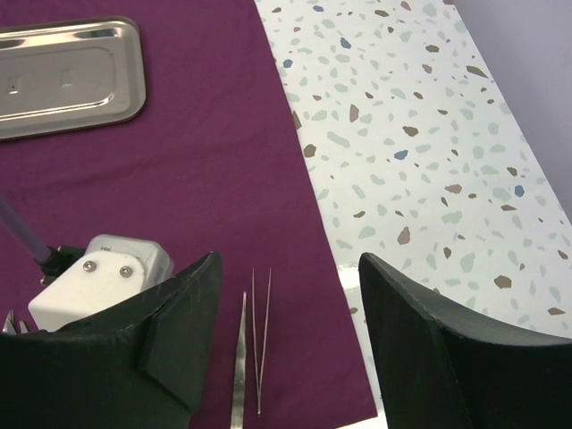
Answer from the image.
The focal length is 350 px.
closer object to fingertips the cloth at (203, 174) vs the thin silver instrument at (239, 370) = thin silver instrument
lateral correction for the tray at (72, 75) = left
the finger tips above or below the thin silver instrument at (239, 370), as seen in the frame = above
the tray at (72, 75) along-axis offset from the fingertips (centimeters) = 32.5
